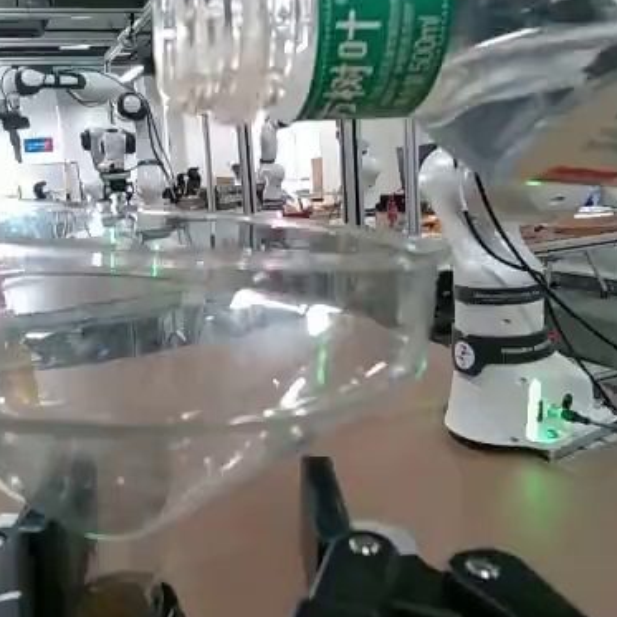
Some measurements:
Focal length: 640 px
> State whether the bottle appears left or right of the gripper.
Right
> Along the approach direction, how far must the gripper still advance to reach the bottle?
~7 cm
> on the wrist cam picture how far up or down is the bottle from where the fingers aim
12 cm up
